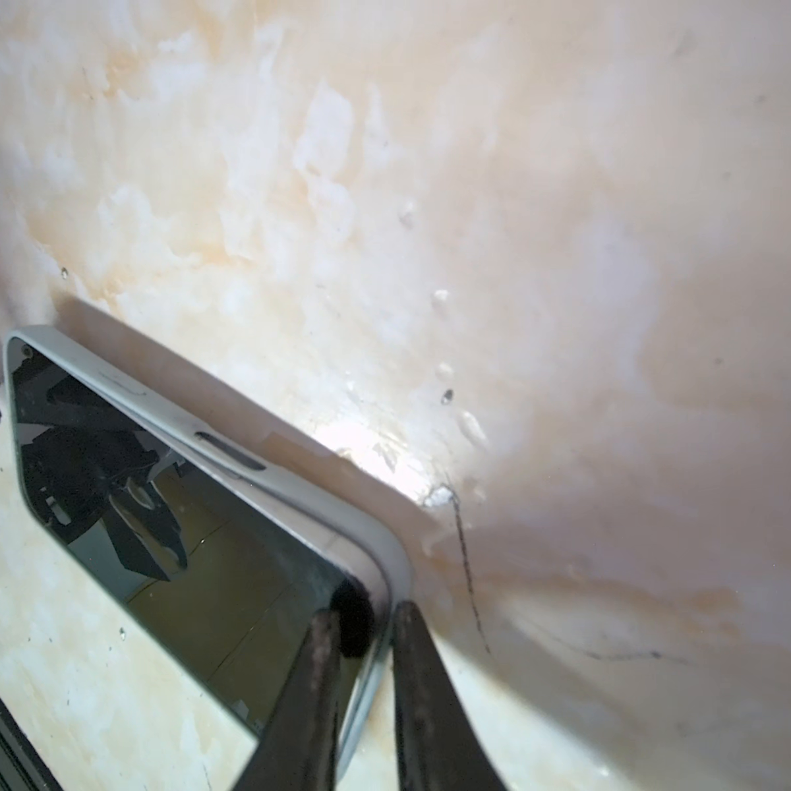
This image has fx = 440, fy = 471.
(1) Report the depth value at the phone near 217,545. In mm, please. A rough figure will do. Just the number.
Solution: 119
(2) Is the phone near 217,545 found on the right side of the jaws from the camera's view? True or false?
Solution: False.
